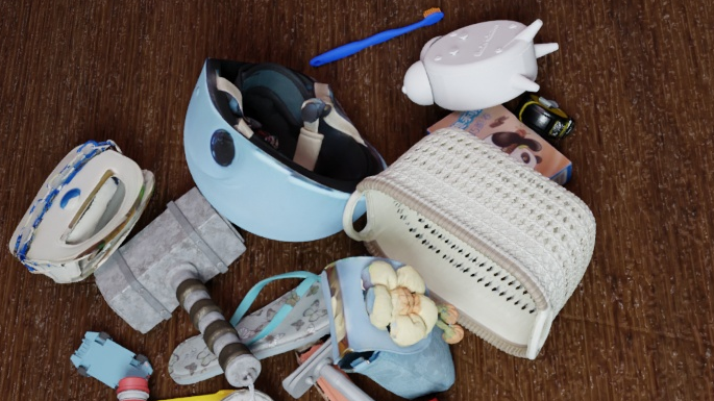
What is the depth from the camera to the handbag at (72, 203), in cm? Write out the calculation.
Opposite edges: (120, 148), (28, 270)
Real size across the line of sight ≈ 19.5 cm
Size in pixels = sqrt((120 - 28)^2 + (270 - 148)^2) = 153 px
Focal length ≈ 960 px
Depth = focal length * real size / size in pixels = 960 * 19.5 / 153 = 122.4 cm
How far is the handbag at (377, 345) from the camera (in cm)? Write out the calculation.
Opposite edges: (373, 256), (405, 398)
Real size across the line of sight ≈ 14.9 cm
Size in pixels = sqrt((405 - 373)^2 + (398 - 256)^2) = 146 px
Depth = focal length * real size / size in pixels = 960 * 14.9 / 146 = 98.0 cm
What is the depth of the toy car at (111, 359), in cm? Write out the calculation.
Opposite edges: (83, 337), (150, 375)
Real size across the line of sight ≈ 9.6 cm
Size in pixels = sqrt((150 - 83)^2 + (375 - 337)^2) = 77 px
Depth = focal length * real size / size in pixels = 960 * 9.6 / 77 = 119.7 cm
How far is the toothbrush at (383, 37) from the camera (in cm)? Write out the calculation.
Opposite edges: (311, 66), (443, 12)
Real size across the line of sight ≈ 18.7 cm
Size in pixels = sqrt((443 - 311)^2 + (66 - 12)^2) = 143 px
Depth = focal length * real size / size in pixels = 960 * 18.7 / 143 = 125.5 cm
